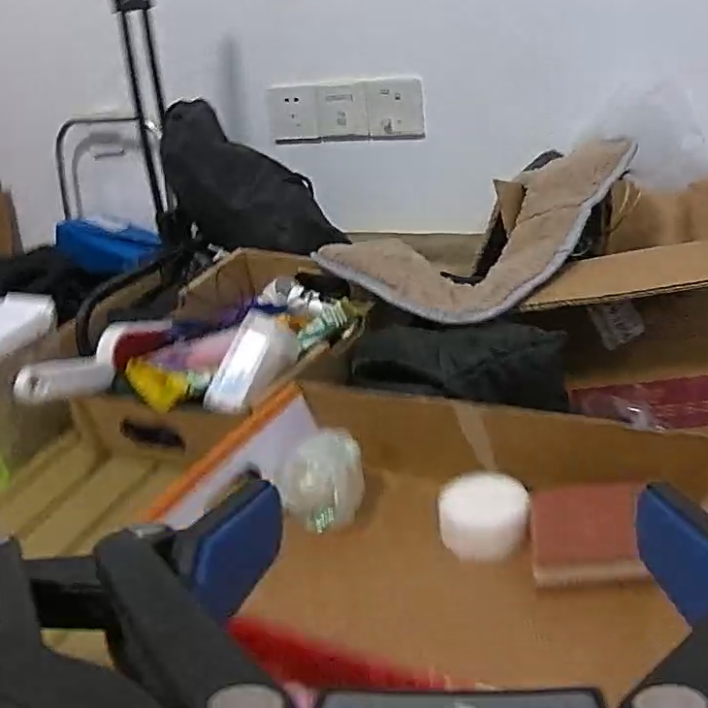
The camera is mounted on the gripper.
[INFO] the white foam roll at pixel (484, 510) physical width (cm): 5.6
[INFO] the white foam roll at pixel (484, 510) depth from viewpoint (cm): 44.8
